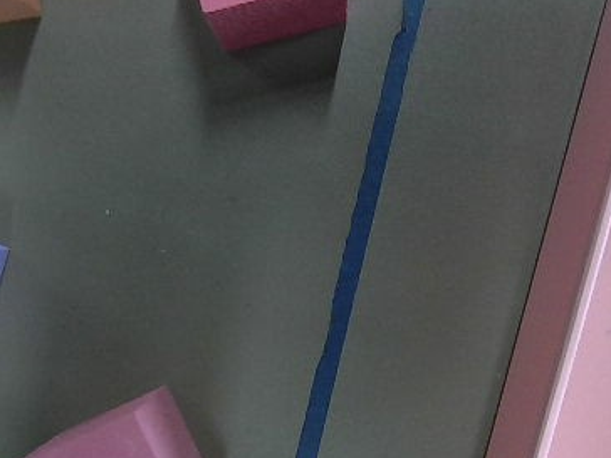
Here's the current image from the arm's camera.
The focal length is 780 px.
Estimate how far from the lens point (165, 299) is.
37.1 cm
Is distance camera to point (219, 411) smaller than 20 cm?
Nope
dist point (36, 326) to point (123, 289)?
4.6 cm
